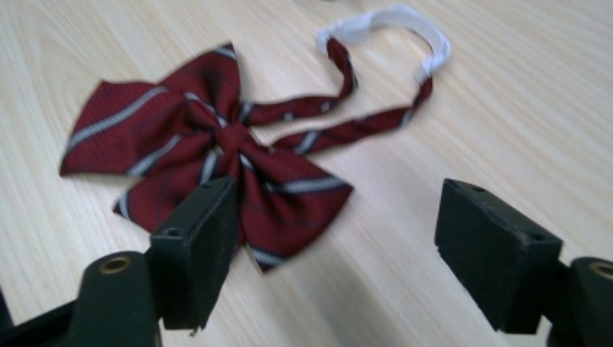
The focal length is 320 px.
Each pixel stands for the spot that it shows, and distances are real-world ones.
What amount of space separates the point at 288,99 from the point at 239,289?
0.104 meters

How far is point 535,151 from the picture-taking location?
0.173 meters

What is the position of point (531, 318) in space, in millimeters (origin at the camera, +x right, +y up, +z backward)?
(49, -32, -68)

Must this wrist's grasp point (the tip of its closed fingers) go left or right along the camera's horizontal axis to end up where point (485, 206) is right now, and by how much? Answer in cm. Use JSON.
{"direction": "right", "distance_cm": 3.5}

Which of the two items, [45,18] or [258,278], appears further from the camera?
[45,18]

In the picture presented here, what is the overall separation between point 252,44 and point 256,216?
115mm

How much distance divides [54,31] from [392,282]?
0.256 metres

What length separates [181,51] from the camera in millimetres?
197

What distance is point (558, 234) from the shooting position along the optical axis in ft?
0.510

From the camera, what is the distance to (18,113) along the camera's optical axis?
17.9 centimetres

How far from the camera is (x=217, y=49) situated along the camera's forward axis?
0.185 meters

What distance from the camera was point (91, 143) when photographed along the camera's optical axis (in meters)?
0.159

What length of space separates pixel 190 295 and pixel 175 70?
0.157 metres

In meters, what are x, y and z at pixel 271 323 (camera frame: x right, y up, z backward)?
(-0.016, -0.066, -0.139)

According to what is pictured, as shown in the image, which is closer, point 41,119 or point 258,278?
point 258,278

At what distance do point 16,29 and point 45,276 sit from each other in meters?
0.167

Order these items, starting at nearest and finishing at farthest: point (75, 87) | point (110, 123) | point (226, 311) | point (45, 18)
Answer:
point (226, 311) → point (110, 123) → point (75, 87) → point (45, 18)

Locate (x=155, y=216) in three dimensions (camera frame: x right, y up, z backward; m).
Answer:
(-0.070, -0.020, -0.146)

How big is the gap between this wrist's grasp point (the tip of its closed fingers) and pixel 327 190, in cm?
3.7

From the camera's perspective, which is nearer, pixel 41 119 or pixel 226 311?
pixel 226 311

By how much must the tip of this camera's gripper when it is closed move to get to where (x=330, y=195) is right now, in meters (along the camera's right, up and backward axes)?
(0.003, -0.004, -0.037)

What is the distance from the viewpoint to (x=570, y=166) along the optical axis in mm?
170

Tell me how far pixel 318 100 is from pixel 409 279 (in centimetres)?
10.6

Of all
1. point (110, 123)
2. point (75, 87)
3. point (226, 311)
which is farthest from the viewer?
point (75, 87)

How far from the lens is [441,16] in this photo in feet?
0.691

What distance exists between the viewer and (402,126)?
177 mm

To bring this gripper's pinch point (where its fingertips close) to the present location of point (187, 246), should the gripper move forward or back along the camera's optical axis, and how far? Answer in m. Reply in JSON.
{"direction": "back", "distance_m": 0.049}
